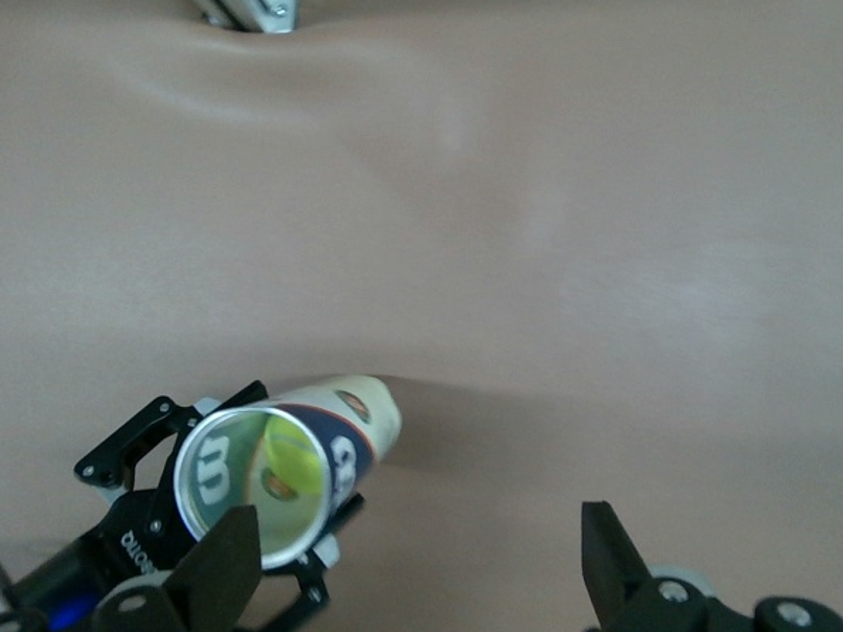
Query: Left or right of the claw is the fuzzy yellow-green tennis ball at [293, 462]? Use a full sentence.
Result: With the gripper as reference, the fuzzy yellow-green tennis ball at [293, 462] sits to the left.
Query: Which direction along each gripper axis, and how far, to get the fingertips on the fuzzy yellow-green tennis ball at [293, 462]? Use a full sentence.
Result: Move the gripper 7.2 cm to the left, 3.1 cm down and 11.5 cm forward.
